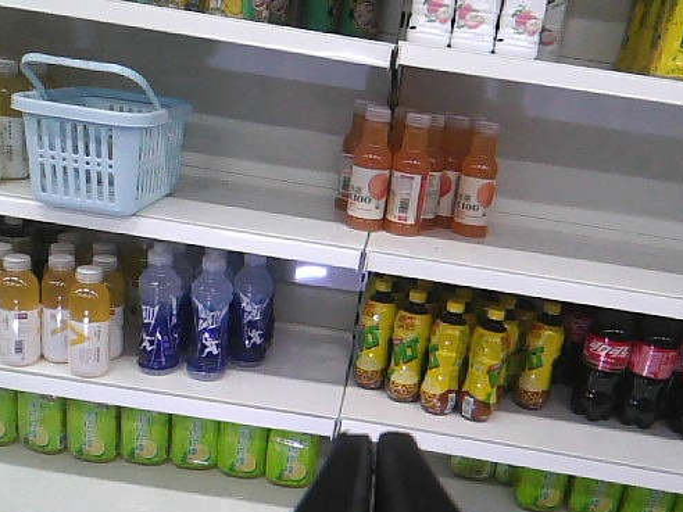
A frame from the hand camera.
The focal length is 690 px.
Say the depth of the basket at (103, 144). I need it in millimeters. approx. 968 millimeters
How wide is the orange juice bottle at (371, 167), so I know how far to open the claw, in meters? approx. 0.059 meters
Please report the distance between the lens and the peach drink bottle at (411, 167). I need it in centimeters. approx. 111.4 centimeters
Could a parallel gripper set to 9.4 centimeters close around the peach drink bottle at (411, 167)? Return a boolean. true
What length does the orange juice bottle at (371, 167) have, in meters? approx. 0.199 meters
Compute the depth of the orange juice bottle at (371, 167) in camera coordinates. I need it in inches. approx. 43.7 inches
